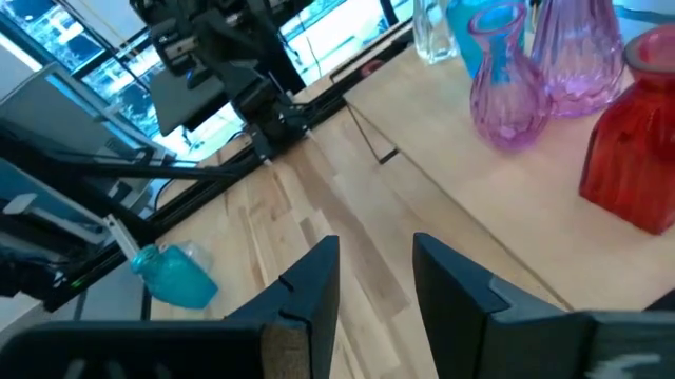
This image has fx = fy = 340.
Would a gripper starting at the left edge of the image have less or more risk of hitting the red vase seen at (629, 167) than one at the right edge?
1) more
2) less
-> 2
Moving from the pink vase seen at (509, 96) to the red vase seen at (629, 167), does the horizontal pixel coordinate increase?
1) yes
2) no
-> 1
Which side of the gripper, from the camera's view, would an incorrect description put the pink vase seen at (509, 96) on, right or left?
1) right
2) left
-> 2
Which of the pink vase seen at (509, 96) or the red vase seen at (629, 167) has the larger y coordinate if y increases upward in the image?
1) the red vase
2) the pink vase
-> 2
